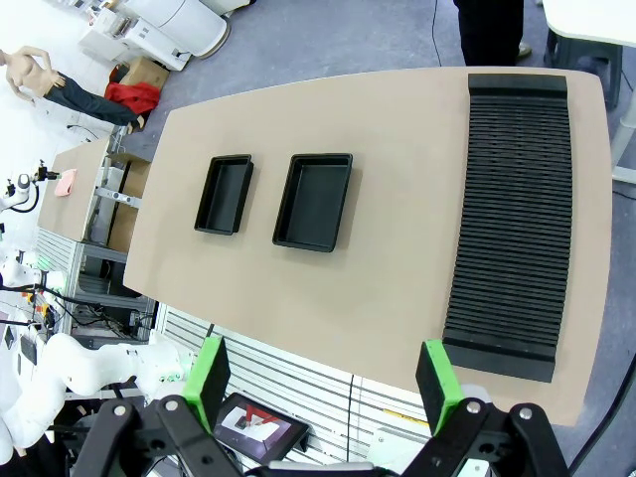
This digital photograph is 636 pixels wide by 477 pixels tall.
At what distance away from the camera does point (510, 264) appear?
47.4 centimetres

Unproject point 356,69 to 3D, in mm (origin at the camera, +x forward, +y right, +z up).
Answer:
(1785, 215, 989)

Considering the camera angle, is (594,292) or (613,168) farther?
(613,168)

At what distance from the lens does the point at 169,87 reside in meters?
2.796

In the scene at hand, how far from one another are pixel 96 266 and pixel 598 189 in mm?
2832

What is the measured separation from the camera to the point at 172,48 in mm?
2541

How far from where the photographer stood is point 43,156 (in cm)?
250.8

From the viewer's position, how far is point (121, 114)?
2633 millimetres

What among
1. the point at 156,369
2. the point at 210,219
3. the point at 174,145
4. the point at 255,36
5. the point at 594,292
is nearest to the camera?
the point at 594,292

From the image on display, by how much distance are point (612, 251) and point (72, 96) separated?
3624mm

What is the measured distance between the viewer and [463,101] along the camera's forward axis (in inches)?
22.65

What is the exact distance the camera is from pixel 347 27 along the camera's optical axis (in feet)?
6.167

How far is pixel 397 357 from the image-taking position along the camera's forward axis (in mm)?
558

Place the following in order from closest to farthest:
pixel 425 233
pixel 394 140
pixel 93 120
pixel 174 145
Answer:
pixel 425 233 → pixel 394 140 → pixel 174 145 → pixel 93 120

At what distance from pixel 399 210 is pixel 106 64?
361.7cm

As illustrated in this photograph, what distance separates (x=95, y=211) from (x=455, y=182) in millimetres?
2473

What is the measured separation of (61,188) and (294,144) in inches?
78.35

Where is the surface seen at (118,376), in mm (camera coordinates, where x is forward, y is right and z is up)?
(823, -541, -348)

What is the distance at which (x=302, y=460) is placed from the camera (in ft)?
2.447

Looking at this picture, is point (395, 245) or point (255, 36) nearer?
point (395, 245)

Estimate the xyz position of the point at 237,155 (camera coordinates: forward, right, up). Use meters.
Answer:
(0.801, -0.188, 0.218)

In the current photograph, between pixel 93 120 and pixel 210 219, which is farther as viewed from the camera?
pixel 93 120

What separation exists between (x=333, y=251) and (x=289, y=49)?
6.397ft
